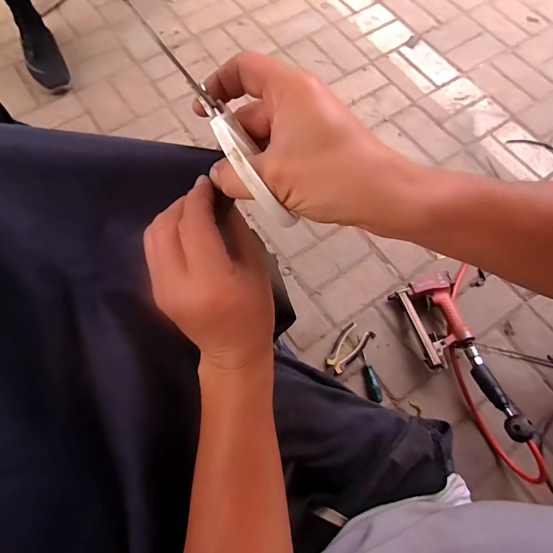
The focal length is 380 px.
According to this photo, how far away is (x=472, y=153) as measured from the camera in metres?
1.03

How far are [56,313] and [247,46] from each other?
3.727 ft

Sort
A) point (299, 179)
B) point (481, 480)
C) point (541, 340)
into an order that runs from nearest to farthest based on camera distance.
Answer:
point (299, 179) < point (481, 480) < point (541, 340)

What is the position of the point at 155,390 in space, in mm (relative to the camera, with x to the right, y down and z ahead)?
(-111, 104, 349)

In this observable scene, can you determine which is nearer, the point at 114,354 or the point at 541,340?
the point at 114,354

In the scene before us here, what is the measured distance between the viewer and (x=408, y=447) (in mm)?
420

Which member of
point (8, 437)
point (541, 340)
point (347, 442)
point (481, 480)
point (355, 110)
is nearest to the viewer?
point (8, 437)

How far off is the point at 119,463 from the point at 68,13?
1416mm

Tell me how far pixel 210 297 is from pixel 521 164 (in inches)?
43.01

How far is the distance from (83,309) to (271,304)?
0.718 feet

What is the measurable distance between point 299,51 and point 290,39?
1.98 inches

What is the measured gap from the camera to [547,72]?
1.14 m

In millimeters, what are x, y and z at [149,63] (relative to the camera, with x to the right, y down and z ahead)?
(-387, -647, 1160)

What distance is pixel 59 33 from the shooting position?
117.5cm

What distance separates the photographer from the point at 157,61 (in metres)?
1.17

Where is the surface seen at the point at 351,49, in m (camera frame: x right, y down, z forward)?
(0.226, -0.685, 1.151)

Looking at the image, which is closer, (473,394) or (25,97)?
(473,394)

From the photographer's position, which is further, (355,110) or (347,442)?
(355,110)

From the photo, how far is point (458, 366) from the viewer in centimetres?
79.9

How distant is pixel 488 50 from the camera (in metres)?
1.17

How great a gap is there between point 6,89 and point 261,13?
0.80 m

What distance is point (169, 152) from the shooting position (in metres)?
0.25

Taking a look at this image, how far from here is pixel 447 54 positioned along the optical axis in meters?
1.16
